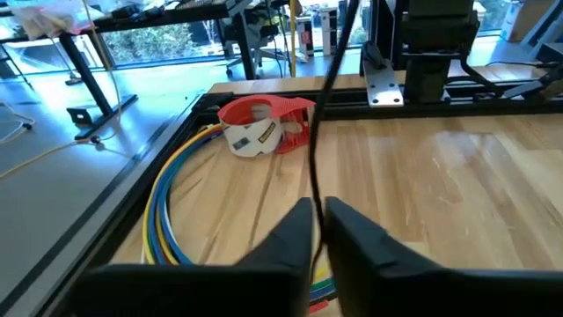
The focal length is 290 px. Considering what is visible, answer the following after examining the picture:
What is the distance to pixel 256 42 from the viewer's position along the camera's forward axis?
2.348m

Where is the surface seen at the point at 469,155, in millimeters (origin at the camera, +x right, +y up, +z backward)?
(228, 7, -347)

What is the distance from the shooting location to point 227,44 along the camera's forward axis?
316.1 cm

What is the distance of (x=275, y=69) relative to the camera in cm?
284.2

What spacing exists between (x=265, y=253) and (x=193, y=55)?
366.3 centimetres

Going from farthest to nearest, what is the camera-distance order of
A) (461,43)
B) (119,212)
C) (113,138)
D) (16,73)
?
(16,73) → (113,138) → (461,43) → (119,212)

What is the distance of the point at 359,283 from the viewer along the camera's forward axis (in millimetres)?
63

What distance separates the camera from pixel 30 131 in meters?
2.519

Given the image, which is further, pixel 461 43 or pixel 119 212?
pixel 461 43

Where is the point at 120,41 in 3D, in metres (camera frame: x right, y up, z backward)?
(-1.903, 1.386, -3.271)

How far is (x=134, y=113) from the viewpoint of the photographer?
8.470 feet

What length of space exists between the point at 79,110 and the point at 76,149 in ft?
1.750

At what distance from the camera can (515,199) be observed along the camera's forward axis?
0.288m

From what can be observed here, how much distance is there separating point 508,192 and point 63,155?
263.0 cm

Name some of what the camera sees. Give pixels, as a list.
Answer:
- cords (312, 147)

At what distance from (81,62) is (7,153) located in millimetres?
940

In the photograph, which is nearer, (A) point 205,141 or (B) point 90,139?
(A) point 205,141

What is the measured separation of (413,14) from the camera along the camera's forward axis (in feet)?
1.149
